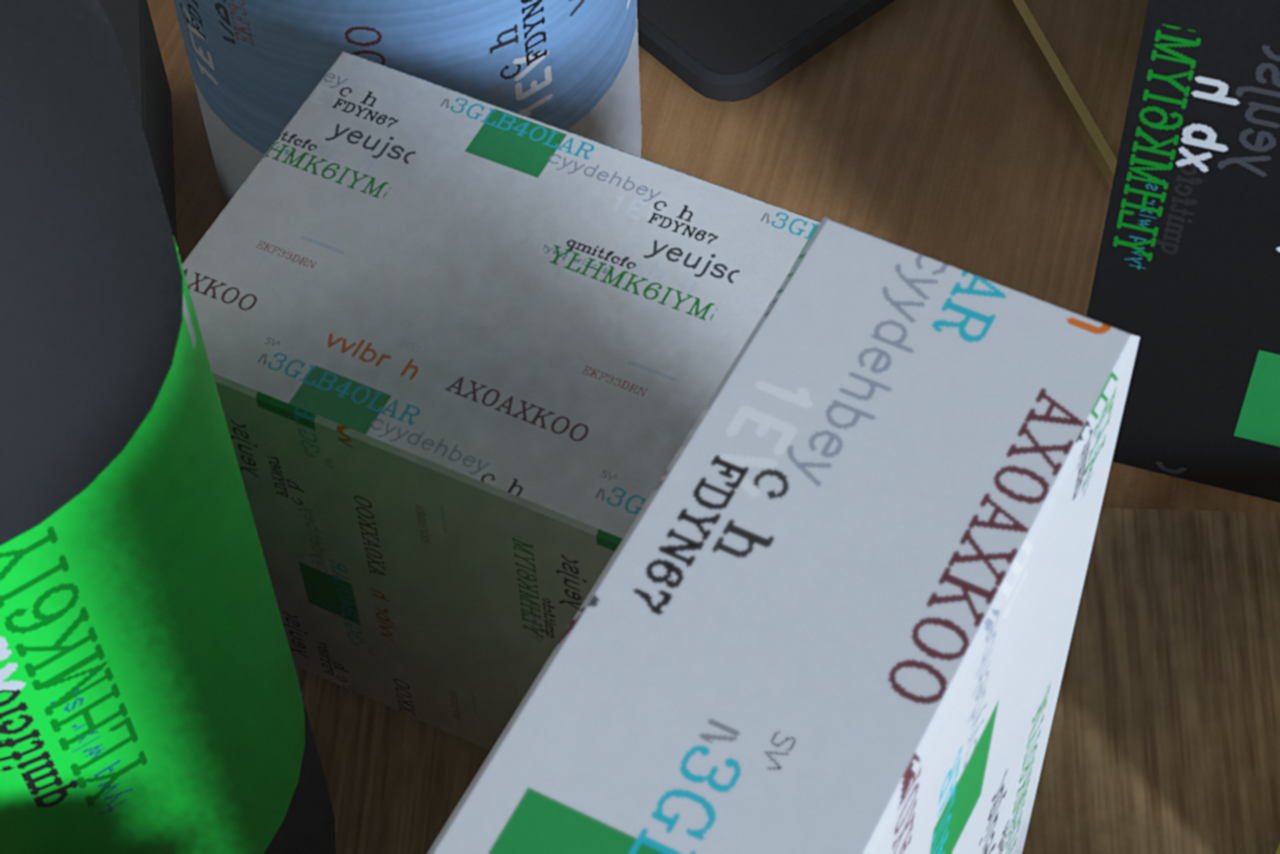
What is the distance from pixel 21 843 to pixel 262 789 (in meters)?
0.045

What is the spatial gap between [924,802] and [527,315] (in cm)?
15.3

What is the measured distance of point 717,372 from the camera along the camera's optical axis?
376mm

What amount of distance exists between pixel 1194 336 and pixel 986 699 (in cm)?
18.8

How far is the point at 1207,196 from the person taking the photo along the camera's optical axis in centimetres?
40.5

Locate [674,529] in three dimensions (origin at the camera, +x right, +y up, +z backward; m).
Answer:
(0.003, -0.010, -0.249)

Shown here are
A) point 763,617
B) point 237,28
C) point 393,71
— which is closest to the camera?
point 763,617

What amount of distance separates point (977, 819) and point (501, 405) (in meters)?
0.111

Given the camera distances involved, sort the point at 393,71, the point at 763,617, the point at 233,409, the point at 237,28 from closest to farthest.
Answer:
the point at 763,617, the point at 233,409, the point at 393,71, the point at 237,28

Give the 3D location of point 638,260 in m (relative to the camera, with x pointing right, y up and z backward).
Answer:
(0.000, 0.026, -0.389)

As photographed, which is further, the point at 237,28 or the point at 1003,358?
the point at 237,28

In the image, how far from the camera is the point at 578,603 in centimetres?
38.0

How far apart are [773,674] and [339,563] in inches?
7.06

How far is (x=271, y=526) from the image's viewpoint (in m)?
0.409

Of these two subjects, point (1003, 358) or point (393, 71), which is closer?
point (1003, 358)

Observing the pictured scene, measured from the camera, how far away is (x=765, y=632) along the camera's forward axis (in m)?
0.242

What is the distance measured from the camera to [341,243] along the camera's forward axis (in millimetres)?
392

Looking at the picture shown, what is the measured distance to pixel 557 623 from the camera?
1.273 feet

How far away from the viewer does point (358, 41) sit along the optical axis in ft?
1.416

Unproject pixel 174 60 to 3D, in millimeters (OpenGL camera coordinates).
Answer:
(-100, 79, -537)

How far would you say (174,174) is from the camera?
517 mm

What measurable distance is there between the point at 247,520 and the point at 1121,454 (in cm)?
18.7

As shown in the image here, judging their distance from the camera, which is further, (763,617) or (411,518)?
(411,518)
